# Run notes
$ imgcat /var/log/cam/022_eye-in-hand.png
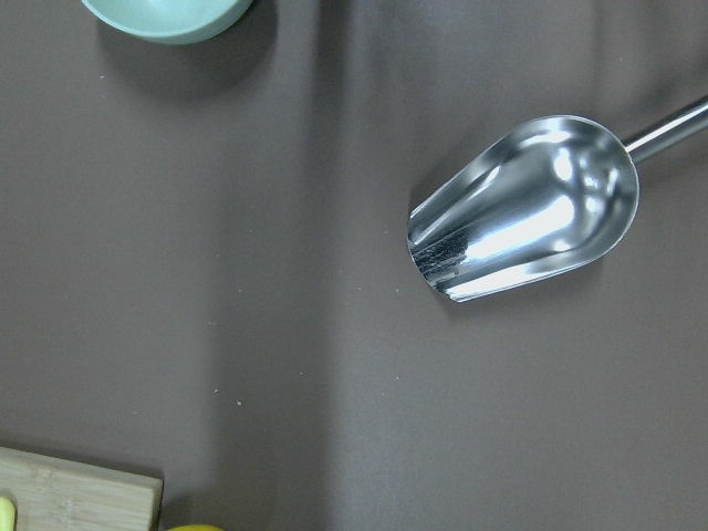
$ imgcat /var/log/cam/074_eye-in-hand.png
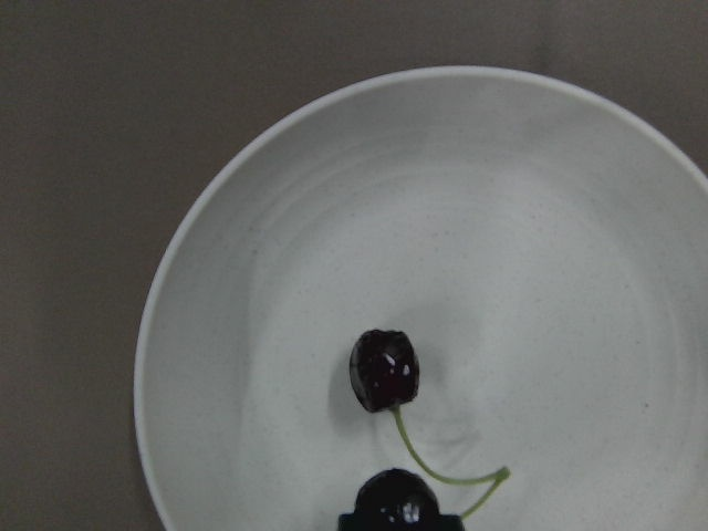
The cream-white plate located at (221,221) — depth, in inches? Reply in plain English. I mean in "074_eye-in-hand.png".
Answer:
Estimated at 6.2 inches.
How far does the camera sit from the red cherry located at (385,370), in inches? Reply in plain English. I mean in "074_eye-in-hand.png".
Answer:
Approximately 6.3 inches.
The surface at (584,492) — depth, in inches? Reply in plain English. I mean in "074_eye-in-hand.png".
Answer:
Looks like 7.2 inches.
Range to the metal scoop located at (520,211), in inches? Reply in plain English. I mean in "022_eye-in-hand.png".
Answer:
13.2 inches.
